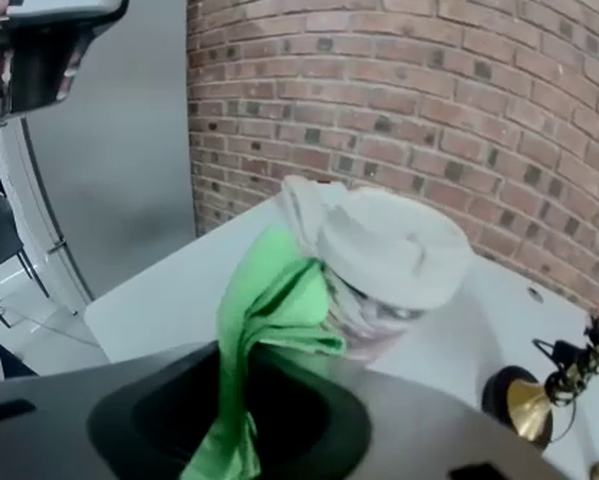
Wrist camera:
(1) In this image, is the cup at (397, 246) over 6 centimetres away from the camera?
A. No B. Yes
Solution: B. Yes
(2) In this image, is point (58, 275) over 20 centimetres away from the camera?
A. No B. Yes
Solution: B. Yes
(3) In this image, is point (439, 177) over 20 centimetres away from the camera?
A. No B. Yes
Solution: B. Yes
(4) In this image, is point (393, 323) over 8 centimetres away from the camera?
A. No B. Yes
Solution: B. Yes
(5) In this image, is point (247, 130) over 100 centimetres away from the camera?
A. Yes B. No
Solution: B. No
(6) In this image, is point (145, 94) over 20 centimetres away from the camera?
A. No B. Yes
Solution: B. Yes
